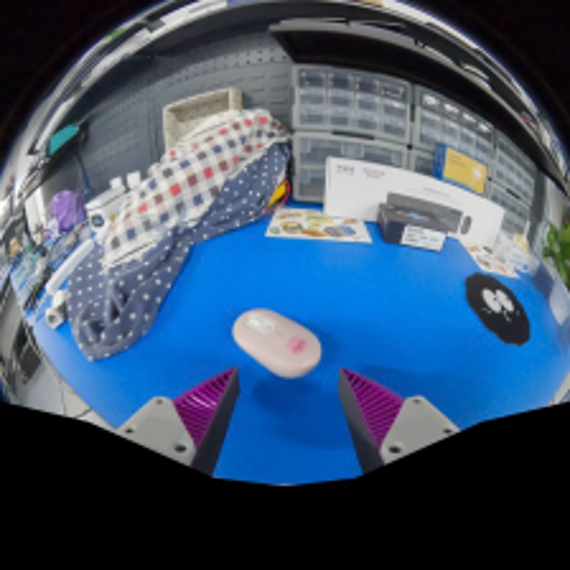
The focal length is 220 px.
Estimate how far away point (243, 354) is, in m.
0.234
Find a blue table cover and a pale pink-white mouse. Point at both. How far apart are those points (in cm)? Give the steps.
Blue table cover: pixel (382, 306), depth ≈ 28.6 cm
Pale pink-white mouse: pixel (276, 339), depth ≈ 21.7 cm
Gap across the image ≈ 14.6 cm
Depth gap = 28.6 − 21.7 = 6.9 cm
Total distance = √(gap across the image² + depth gap²) = √(14.6² + 6.9²) = 16.1 cm
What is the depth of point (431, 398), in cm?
17.8
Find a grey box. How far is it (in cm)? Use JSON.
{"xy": [416, 215], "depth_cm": 41.2}
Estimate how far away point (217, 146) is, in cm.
36.6
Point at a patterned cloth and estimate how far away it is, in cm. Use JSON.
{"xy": [166, 217], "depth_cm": 35.0}
